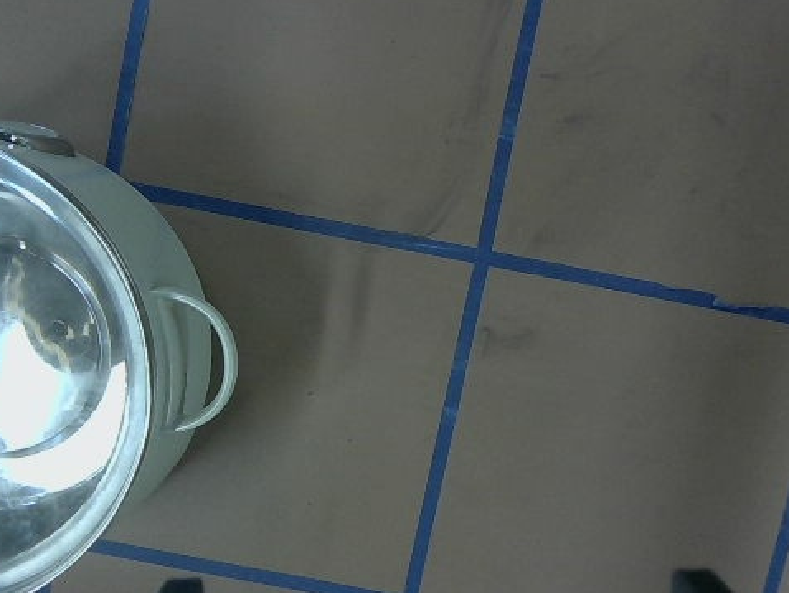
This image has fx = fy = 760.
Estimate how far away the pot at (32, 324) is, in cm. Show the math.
Real size ≈ 23.4 cm
Edge pixels: (40, 128), (40, 585)
Apparent size = 585 - 128 = 457 px
Distance from the camera = focal length * real size / apparent size = 760 * 23.4 / 457 = 38.9 cm
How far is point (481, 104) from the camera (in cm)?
48.5
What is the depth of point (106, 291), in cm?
36.8
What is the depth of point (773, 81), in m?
0.48
